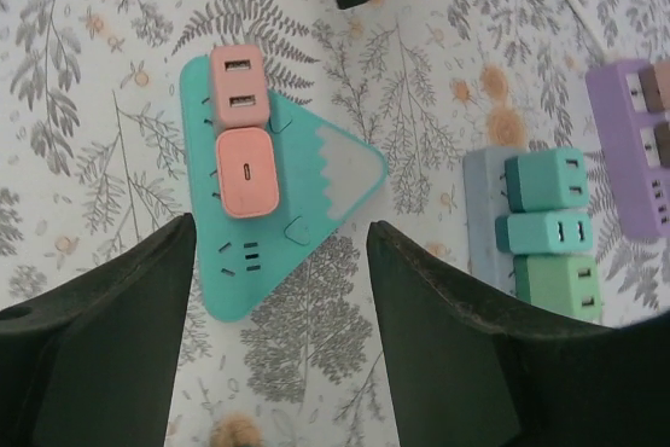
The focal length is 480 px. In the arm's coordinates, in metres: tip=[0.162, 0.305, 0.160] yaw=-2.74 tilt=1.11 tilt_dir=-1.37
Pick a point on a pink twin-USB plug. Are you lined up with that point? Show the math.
Pink twin-USB plug: at (248, 175)
Where the gripper would land if it went straight down: (192, 246)
Offset right in the image: about 0.011 m
Offset up in the image: about 0.031 m
Image right, in the arm's axes = (cos(yaw), sin(yaw)) = (cos(-2.74), sin(-2.74)) = (-0.920, -0.391)
Image up, in the arm's axes = (-sin(yaw), cos(yaw)) = (0.391, -0.920)
Move = offset right * image right + offset up * image up = 0.011 * (-0.920, -0.391) + 0.031 * (0.391, -0.920) = (0.002, -0.033) m
Goal = tip + move = (0.162, 0.305) + (0.002, -0.033) = (0.164, 0.272) m
Length of the move = sqrt(0.002^2 + (-0.033)^2) = 0.033 m
Lined up (within 0.02 m)? 0.033 >= 0.02, so no
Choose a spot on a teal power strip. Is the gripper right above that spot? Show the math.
Teal power strip: at (330, 170)
Where the gripper would land if it went straight down: (192, 246)
Offset right in the image: about 0.071 m
Offset up in the image: about 0.044 m
Image right, in the arm's axes = (cos(yaw), sin(yaw)) = (cos(-2.74), sin(-2.74)) = (-0.920, -0.391)
Image up, in the arm's axes = (-sin(yaw), cos(yaw)) = (0.391, -0.920)
Move = offset right * image right + offset up * image up = 0.071 * (-0.920, -0.391) + 0.044 * (0.391, -0.920) = (-0.048, -0.068) m
Goal = tip + move = (0.162, 0.305) + (-0.048, -0.068) = (0.114, 0.237) m
Length of the move = sqrt((-0.048)^2 + (-0.068)^2) = 0.083 m
Lined up (within 0.02 m)? 0.083 >= 0.02, so no
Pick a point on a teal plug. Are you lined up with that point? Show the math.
Teal plug: at (545, 179)
Where the gripper would land if it went straight down: (192, 246)
Offset right in the image: about 0.222 m
Offset up in the image: about 0.046 m
Image right, in the arm's axes = (cos(yaw), sin(yaw)) = (cos(-2.74), sin(-2.74)) = (-0.920, -0.391)
Image up, in the arm's axes = (-sin(yaw), cos(yaw)) = (0.391, -0.920)
Move = offset right * image right + offset up * image up = 0.222 * (-0.920, -0.391) + 0.046 * (0.391, -0.920) = (-0.186, -0.129) m
Goal = tip + move = (0.162, 0.305) + (-0.186, -0.129) = (-0.024, 0.176) m
Length of the move = sqrt((-0.186)^2 + (-0.129)^2) = 0.226 m
Lined up (within 0.02 m)? 0.226 >= 0.02, so no
